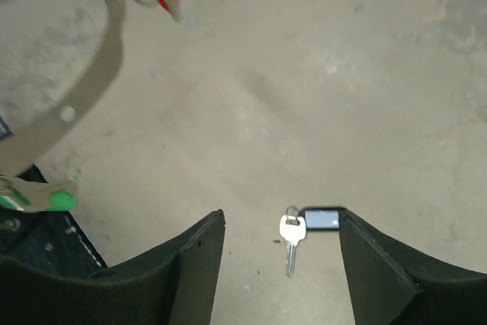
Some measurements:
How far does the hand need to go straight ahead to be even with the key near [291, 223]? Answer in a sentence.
Depth-wise, along the approach, the key near [291, 223] lies in front of the fingers by 2.8 in.
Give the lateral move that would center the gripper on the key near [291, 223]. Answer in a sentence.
The side offset from the fingertips to the key near [291, 223] works out to 0.3 in right.
